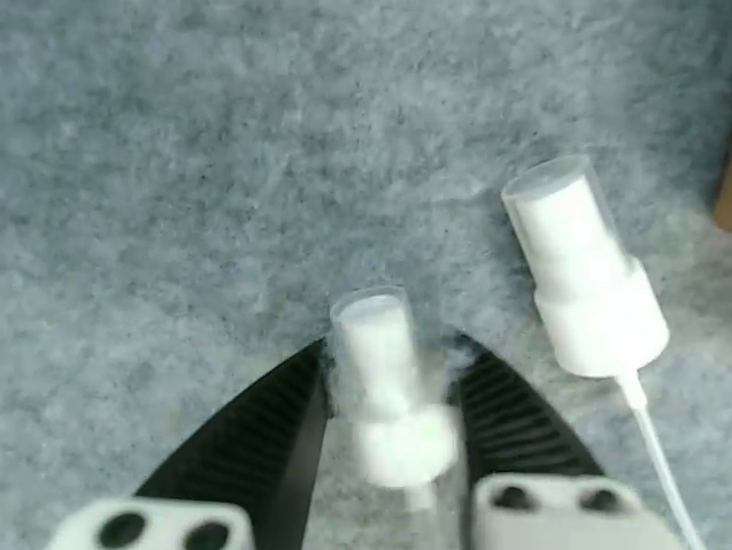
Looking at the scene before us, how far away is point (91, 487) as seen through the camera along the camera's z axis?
0.143 m

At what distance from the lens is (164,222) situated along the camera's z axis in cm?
11.4

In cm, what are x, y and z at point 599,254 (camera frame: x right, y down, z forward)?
(4.4, -0.4, 9.8)

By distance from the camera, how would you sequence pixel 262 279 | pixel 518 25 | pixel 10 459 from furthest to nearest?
1. pixel 10 459
2. pixel 262 279
3. pixel 518 25

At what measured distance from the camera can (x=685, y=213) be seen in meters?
0.111

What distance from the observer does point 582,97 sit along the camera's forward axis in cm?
10.3

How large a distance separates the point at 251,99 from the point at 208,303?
47 millimetres

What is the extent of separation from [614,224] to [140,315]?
0.109m

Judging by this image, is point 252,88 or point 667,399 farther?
point 667,399

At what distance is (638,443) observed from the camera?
0.135 metres

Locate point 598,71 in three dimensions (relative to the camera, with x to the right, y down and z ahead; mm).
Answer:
(45, -39, 101)

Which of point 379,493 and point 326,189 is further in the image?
point 379,493

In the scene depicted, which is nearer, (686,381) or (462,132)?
(462,132)

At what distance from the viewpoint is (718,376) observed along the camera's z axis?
0.127 metres

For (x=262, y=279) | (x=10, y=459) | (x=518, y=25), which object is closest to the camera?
(x=518, y=25)

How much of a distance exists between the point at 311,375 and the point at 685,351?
89mm

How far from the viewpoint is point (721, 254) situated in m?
0.115

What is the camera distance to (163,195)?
0.366ft

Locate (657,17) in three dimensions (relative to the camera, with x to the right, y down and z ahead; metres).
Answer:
(0.055, -0.048, 0.097)

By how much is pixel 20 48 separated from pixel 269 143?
51 mm

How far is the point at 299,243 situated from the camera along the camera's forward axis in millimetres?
115

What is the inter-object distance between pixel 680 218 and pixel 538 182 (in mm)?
35
